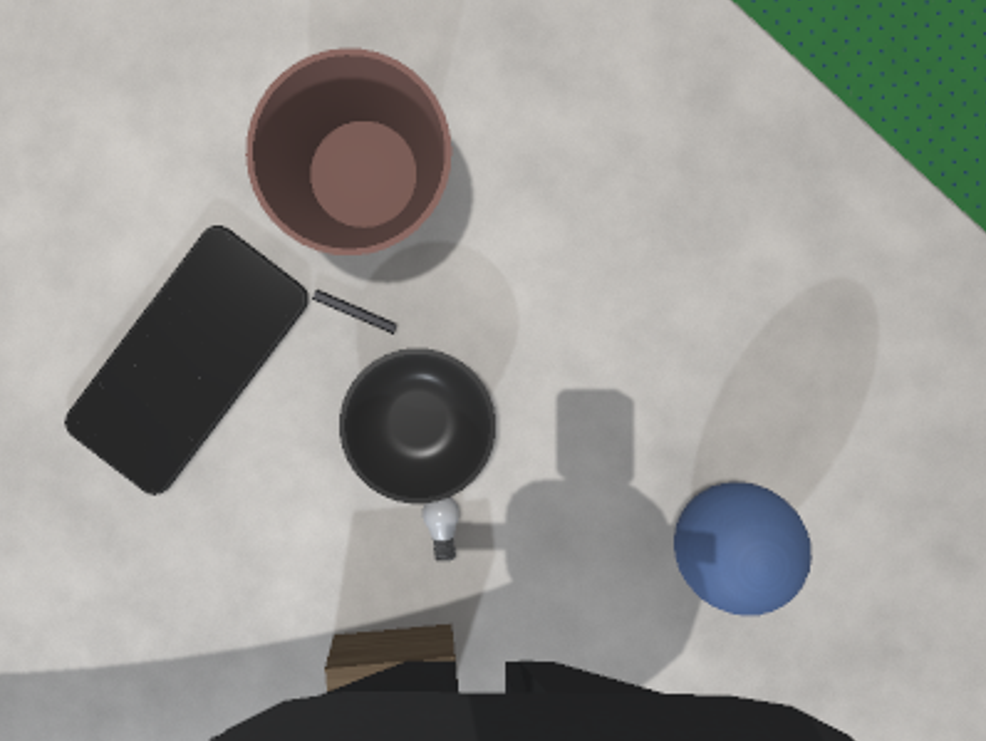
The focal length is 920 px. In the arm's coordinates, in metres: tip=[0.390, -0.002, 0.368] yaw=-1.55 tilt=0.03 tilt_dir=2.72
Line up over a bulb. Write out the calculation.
Bulb: at (442, 526)
Where the gripper would land: (441, 380)
Offset right in the picture ≈ 0.000 m
Offset up in the picture ≈ -0.077 m
Picture right, in the arm's axes = (cos(yaw), sin(yaw)) = (cos(-1.55), sin(-1.55)) = (0.021, -1.000)
Picture up, in the arm's axes = (-sin(yaw), cos(yaw)) = (1.000, 0.021)
Move = offset right × picture right + offset up × picture up = 0.000 × (0.021, -1.000) + (-0.077) × (1.000, 0.021) = (-0.077, -0.002) m
Target = tip + move = (0.390, -0.002) + (-0.077, -0.002) = (0.313, -0.004) m
Distance to move = √((-0.077)² + (-0.002)²) = 0.077 m
Already lined up (within 0.02 m)? 0.077 ≥ 0.02, so no
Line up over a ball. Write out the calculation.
Ball: at (741, 548)
Where the gripper would land: (441, 380)
Offset right in the picture ≈ 0.145 m
Offset up in the picture ≈ -0.073 m
Picture right, in the arm's axes = (cos(yaw), sin(yaw)) = (cos(-1.55), sin(-1.55)) = (0.021, -1.000)
Picture up, in the arm's axes = (-sin(yaw), cos(yaw)) = (1.000, 0.021)
Move = offset right × picture right + offset up × picture up = 0.145 × (0.021, -1.000) + (-0.073) × (1.000, 0.021) = (-0.070, -0.147) m
Target = tip + move = (0.390, -0.002) + (-0.070, -0.147) = (0.320, -0.149) m
Distance to move = √((-0.070)² + (-0.147)²) = 0.163 m
Already lined up (within 0.02 m)? 0.163 ≥ 0.02, so no
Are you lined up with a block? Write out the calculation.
Block: at (385, 650)
Where the gripper would land: (441, 380)
Offset right in the picture ≈ -0.029 m
Offset up in the picture ≈ -0.140 m
Picture right, in the arm's axes = (cos(yaw), sin(yaw)) = (cos(-1.55), sin(-1.55)) = (0.021, -1.000)
Picture up, in the arm's axes = (-sin(yaw), cos(yaw)) = (1.000, 0.021)
Move = offset right × picture right + offset up × picture up = -0.029 × (0.021, -1.000) + (-0.140) × (1.000, 0.021) = (-0.141, 0.026) m
Target = tip + move = (0.390, -0.002) + (-0.141, 0.026) = (0.249, 0.024) m
Distance to move = √((-0.141)² + 0.026²) = 0.143 m
Lined up (within 0.02 m)? 0.143 ≥ 0.02, so no
